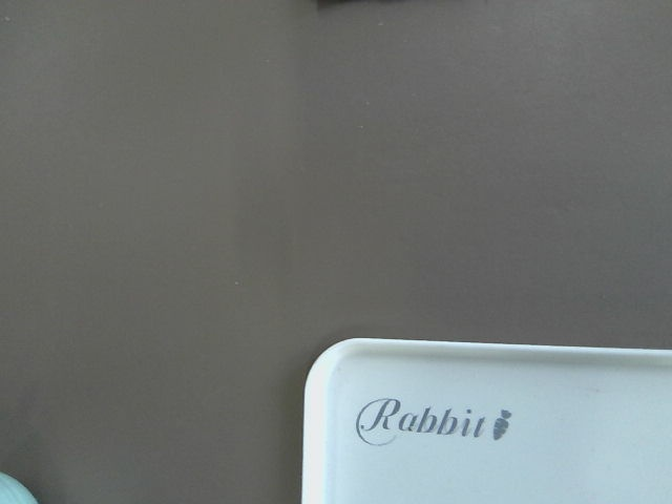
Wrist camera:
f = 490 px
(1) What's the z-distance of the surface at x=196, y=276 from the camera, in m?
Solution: The surface at x=196, y=276 has a depth from the camera of 0.336 m.
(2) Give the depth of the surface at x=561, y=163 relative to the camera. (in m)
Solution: The camera is separated from the surface at x=561, y=163 by 0.276 m.
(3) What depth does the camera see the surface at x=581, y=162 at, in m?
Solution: The surface at x=581, y=162 has a depth from the camera of 0.273 m.
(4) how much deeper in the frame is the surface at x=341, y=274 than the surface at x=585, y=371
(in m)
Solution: Seen from the camera, the surface at x=341, y=274 lies further off than the surface at x=585, y=371 by about 0.047 m.
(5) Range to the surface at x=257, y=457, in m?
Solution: In this image, the depth of the surface at x=257, y=457 is roughly 0.310 m.
